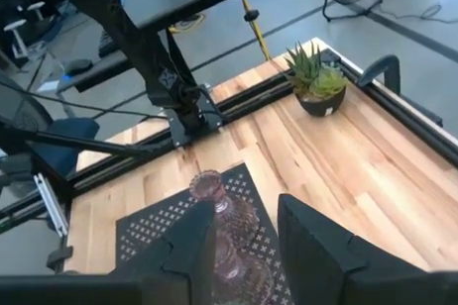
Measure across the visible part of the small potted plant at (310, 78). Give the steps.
Real size ~ 14.3 cm
Endpoints: (290, 58), (339, 106)
Apparent size = sqrt((339 - 290)**2 + (106 - 58)**2) = 69 px
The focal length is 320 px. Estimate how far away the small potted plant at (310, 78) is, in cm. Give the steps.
Depth = focal length * real size / apparent size = 320 * 14.3 / 69 = 66.3 cm
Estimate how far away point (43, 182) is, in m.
0.744
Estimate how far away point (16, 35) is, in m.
4.031
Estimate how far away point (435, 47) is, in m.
1.974
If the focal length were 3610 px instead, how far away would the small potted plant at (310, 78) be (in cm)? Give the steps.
Depth = focal length * real size / apparent size = 3610 * 14.3 / 69 = 748.2 cm
